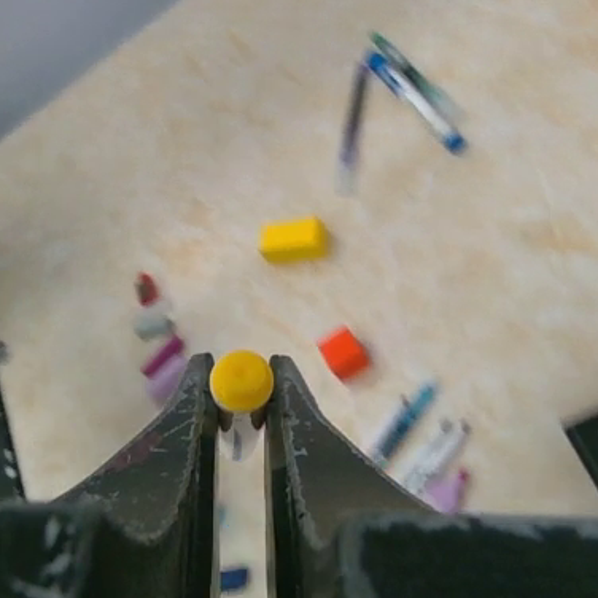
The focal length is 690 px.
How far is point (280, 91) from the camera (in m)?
0.673
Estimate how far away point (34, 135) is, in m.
0.824
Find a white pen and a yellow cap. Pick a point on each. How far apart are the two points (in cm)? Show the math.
White pen: pixel (399, 86), depth ≈ 59.5 cm
Yellow cap: pixel (240, 372), depth ≈ 13.1 cm
Difference in the image plane ≈ 21.7 cm
Depth difference = 59.5 - 13.1 = 46.4 cm
Total distance = √(difference in the image plane² + depth difference²) = √(21.7² + 46.4²) = 51.2 cm
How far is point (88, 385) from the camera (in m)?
0.594
